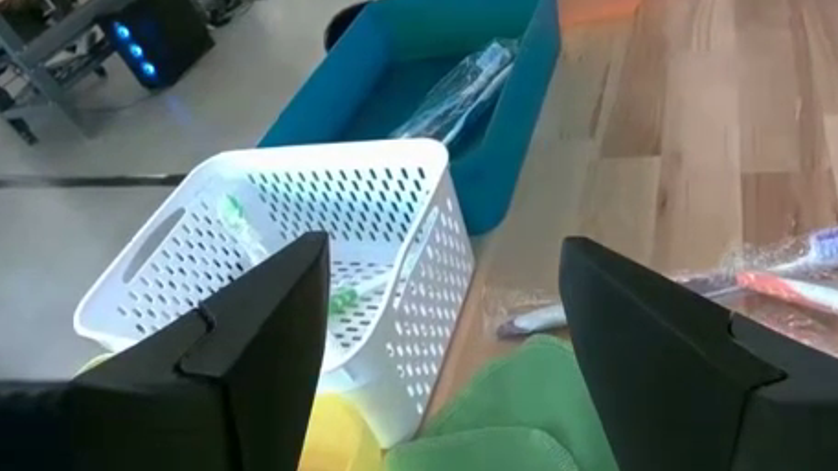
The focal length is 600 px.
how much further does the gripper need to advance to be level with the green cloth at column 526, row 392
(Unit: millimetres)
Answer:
The green cloth at column 526, row 392 is 134mm ahead.
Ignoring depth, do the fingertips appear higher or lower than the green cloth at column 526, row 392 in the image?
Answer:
The fingertips are higher in the image.
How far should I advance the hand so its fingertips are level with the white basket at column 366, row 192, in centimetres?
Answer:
About 24.9cm.
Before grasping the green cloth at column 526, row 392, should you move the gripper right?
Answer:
yes
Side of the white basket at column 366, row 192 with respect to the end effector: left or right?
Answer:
I'm going with left.
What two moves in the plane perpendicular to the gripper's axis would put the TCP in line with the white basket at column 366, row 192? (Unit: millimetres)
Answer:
Shift 32mm to the left and 87mm down.
